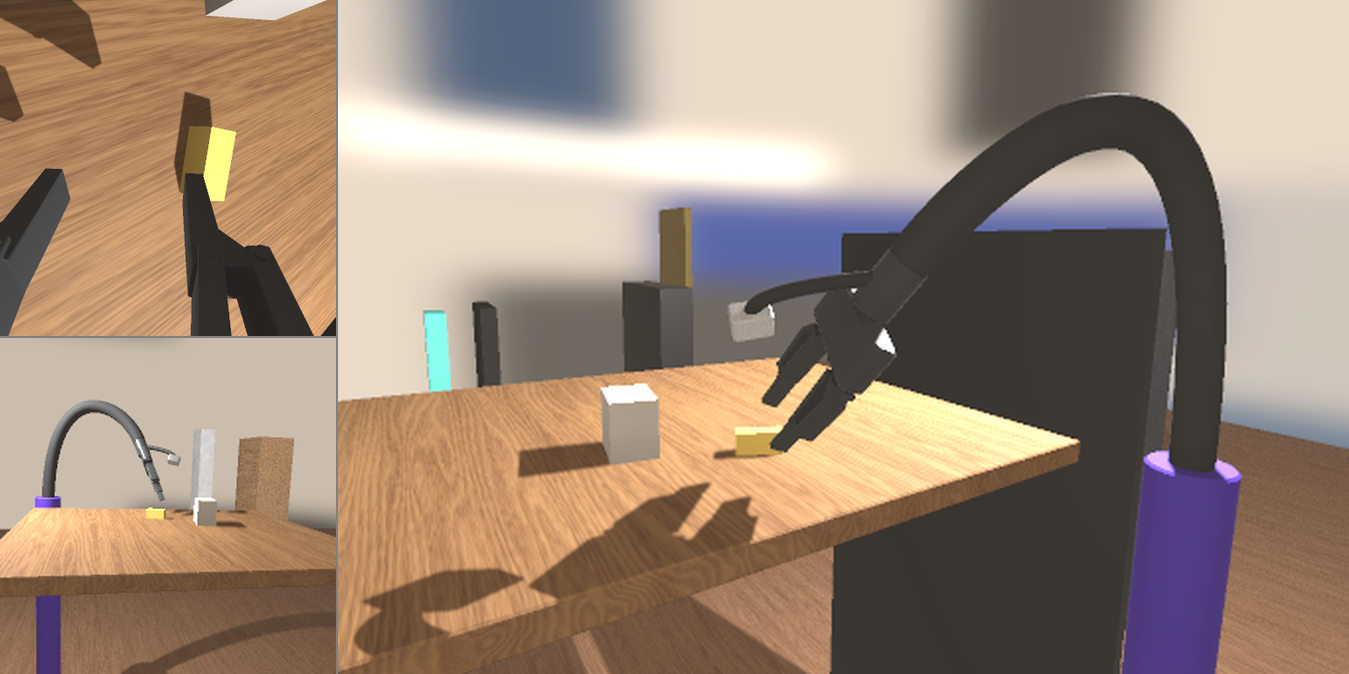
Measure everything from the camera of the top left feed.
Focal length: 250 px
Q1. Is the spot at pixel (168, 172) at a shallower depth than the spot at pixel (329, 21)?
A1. Yes.

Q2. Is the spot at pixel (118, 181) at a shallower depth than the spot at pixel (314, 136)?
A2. Yes.

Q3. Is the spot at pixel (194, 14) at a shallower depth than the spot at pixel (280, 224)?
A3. Yes.

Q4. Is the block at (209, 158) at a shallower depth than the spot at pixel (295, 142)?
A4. Yes.

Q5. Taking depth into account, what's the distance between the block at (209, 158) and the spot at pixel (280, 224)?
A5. 16.5 cm.

